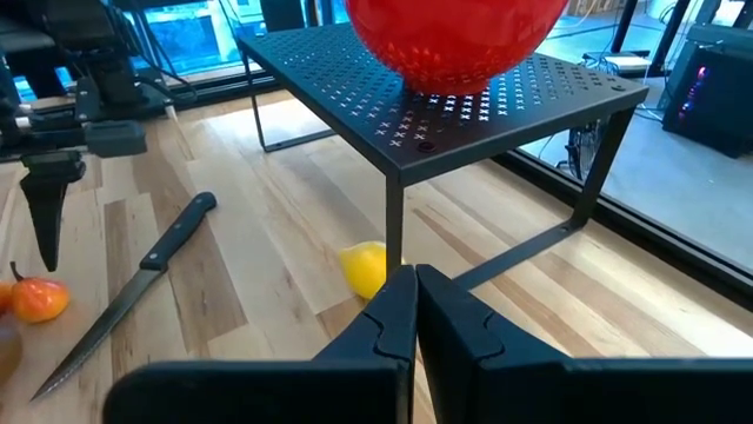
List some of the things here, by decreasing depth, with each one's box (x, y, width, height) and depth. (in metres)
1. black computer tower: [664, 48, 89, 110]; 2.136 m
2. black handled knife: [32, 192, 184, 208]; 0.315 m
3. yellow lemon: [339, 241, 48, 58]; 0.284 m
4. orange pepper: [11, 261, 58, 63]; 0.271 m
5. black metal rack: [239, 24, 409, 263]; 0.214 m

